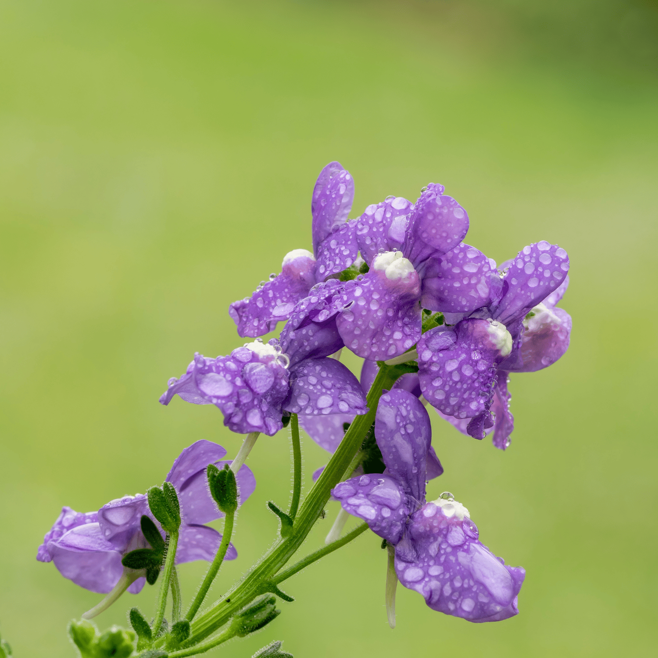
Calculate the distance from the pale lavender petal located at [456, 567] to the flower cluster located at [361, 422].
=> around 0.6 inches
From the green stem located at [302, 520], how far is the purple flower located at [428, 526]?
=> around 0.4 inches
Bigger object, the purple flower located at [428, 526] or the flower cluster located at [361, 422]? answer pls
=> the flower cluster
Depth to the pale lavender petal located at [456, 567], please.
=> around 3.7 inches
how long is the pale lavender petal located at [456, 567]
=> around 0.4 inches
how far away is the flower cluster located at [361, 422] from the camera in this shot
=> around 3.9 inches
